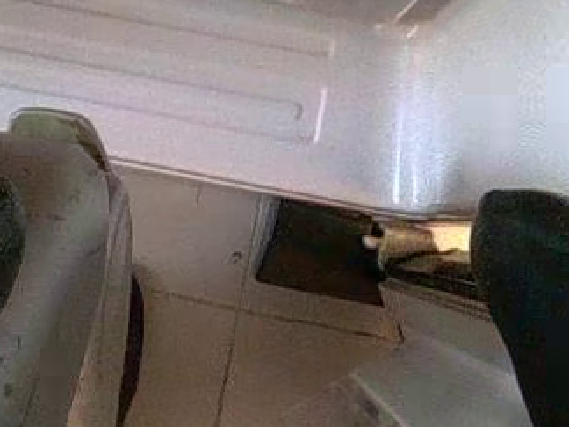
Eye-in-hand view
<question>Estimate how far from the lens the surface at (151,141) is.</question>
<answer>0.419 meters</answer>
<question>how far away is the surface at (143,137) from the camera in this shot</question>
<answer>0.418 meters</answer>
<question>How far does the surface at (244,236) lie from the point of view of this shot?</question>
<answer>0.585 meters</answer>
